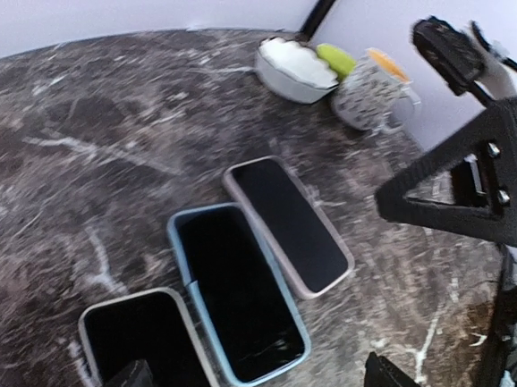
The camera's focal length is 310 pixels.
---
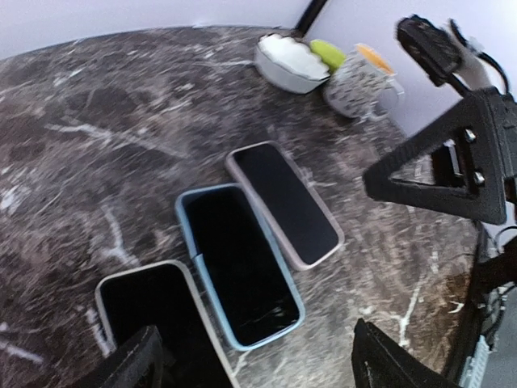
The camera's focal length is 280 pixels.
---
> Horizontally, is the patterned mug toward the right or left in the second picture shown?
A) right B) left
A)
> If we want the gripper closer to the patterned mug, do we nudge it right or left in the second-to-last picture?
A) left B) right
B)
